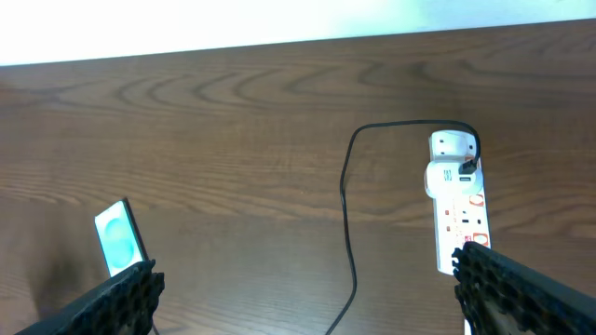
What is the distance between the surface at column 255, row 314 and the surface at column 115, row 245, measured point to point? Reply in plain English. Roughly 28.8 centimetres.
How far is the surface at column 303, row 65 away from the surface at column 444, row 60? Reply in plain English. I get 25.1 centimetres.
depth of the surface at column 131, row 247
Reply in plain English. Estimated at 53.0 centimetres.
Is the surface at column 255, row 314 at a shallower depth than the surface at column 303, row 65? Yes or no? Yes.
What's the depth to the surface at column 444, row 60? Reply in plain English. About 51.8 centimetres from the camera.
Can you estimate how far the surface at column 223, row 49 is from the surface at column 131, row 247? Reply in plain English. Estimated: 42.9 centimetres.
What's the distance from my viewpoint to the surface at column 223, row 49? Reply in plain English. Estimated at 63.9 centimetres.
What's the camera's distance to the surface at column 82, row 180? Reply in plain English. 61.3 centimetres from the camera.
